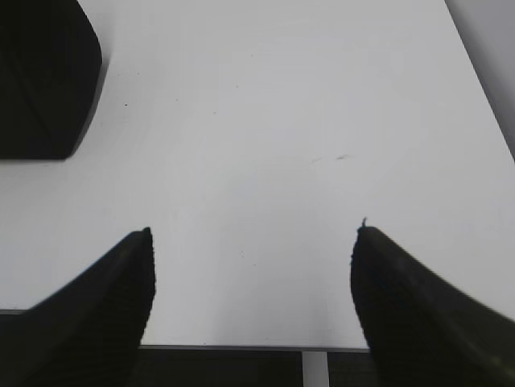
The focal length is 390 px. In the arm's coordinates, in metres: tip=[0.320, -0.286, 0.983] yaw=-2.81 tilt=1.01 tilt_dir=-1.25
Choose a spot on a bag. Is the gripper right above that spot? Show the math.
Bag: pixel (39, 81)
Spot straight below the gripper: (247, 369)
Gap right in the picture ~ -0.177 m
Gap up in the picture ~ 0.213 m
Picture right, in the arm's axes = (cos(yaw), sin(yaw)) = (cos(-2.81), sin(-2.81)) = (-0.946, -0.326)
Picture up, in the arm's axes = (-sin(yaw), cos(yaw)) = (0.326, -0.946)
Move = gap right * picture right + gap up * picture up = -0.177 * (-0.946, -0.326) + 0.213 * (0.326, -0.946) = (0.237, -0.144) m
Goal = tip + move = (0.320, -0.286) + (0.237, -0.144) = (0.557, -0.430) m
Distance to move = sqrt(0.237**2 + (-0.144)**2) = 0.277 m
Lined up (within 0.02 m)? 0.277 >= 0.02, so no
